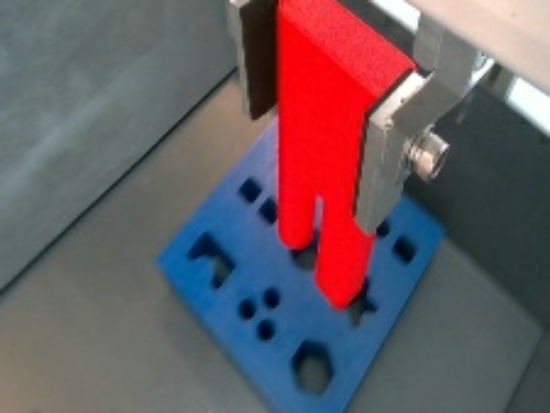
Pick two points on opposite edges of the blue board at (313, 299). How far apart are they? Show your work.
Real size ≈ 23.3 cm
Edges: (187, 225), (383, 340)
Size in pixels = √((383 - 187)² + (340 - 225)²) = 227 px
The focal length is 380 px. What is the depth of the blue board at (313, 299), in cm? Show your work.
Depth = focal length × real size / size in pixels = 380 × 23.3 / 227 = 39.0 cm
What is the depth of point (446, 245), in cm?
47.3
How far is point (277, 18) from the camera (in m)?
0.134
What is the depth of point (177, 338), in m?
0.436
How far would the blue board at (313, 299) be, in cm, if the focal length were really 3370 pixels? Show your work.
Depth = focal length × real size / size in pixels = 3370 × 23.3 / 227 = 345.9 cm
